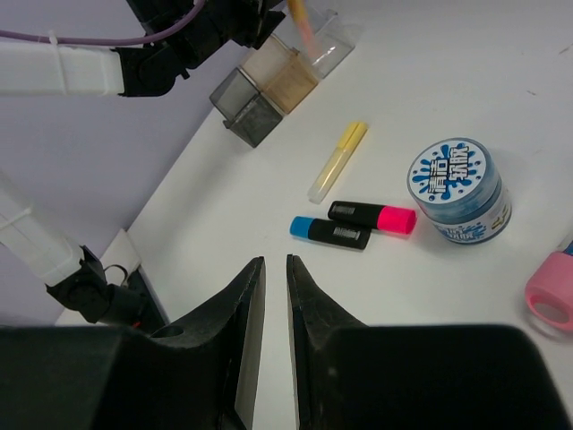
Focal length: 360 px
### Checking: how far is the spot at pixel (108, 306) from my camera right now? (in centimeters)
Close to 53.1 centimetres.

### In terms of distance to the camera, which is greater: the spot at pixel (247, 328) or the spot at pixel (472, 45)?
I think the spot at pixel (472, 45).

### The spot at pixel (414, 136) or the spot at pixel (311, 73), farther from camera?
The farther one is the spot at pixel (311, 73).

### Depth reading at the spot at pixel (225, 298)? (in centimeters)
Roughly 9.7 centimetres from the viewpoint.

